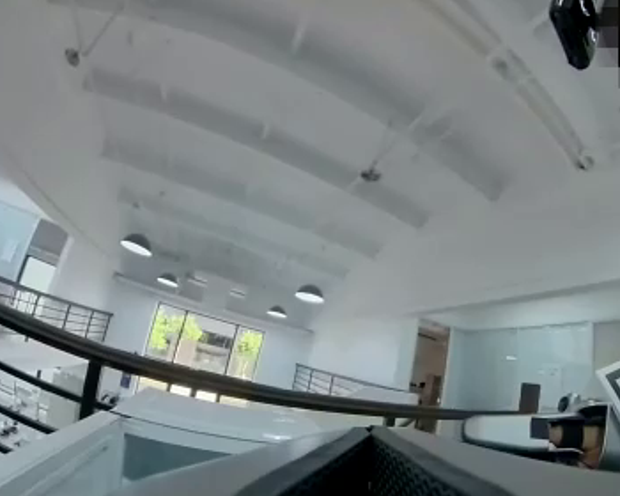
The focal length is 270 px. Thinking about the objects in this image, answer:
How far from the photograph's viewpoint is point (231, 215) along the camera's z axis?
583.9cm

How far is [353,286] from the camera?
19.702 feet

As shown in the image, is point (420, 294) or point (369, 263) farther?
point (369, 263)

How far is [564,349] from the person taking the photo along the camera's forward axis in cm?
283.3

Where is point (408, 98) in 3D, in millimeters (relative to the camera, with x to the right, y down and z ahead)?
(963, -1631, 2602)

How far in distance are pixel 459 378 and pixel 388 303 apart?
2299 mm

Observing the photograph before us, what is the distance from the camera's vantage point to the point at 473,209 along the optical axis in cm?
346.3

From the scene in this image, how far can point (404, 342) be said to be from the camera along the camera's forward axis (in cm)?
448.3

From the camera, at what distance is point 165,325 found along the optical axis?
6.943m

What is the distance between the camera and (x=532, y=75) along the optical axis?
156.4 cm

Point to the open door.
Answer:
(36, 486)

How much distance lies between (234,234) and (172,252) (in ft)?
7.570

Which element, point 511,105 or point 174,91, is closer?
point 511,105

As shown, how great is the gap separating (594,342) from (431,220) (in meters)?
3.401

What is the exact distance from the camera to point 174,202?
19.156ft

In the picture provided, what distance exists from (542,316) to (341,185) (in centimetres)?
391.4

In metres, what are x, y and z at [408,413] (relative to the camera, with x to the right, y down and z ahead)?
(0.536, 0.954, 1.279)

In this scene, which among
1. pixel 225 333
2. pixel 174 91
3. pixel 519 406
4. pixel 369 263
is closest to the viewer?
pixel 519 406
